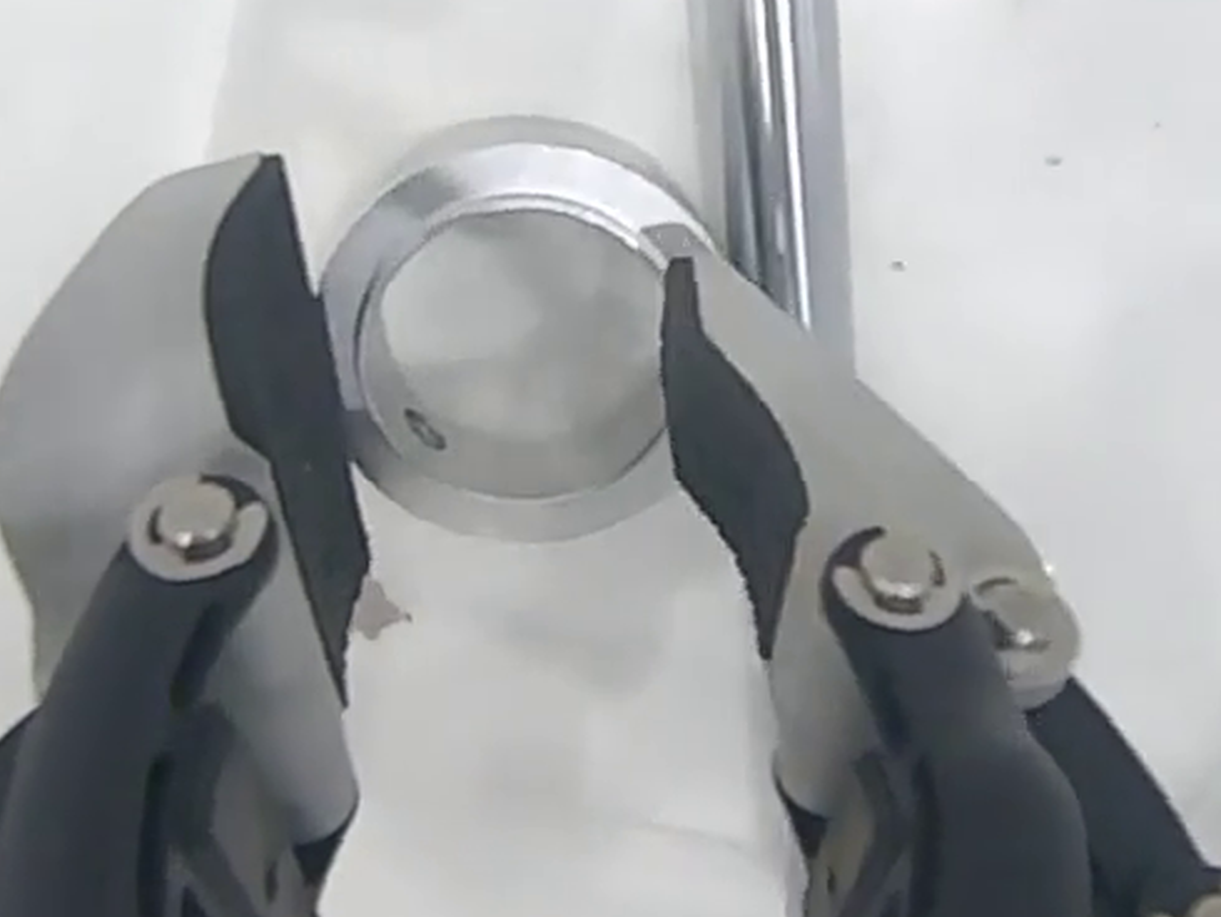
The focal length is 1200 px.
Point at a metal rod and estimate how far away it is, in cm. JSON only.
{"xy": [763, 63], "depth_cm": 13.5}
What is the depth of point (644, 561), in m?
0.159
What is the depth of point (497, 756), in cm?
16.7
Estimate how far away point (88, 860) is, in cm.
7.1
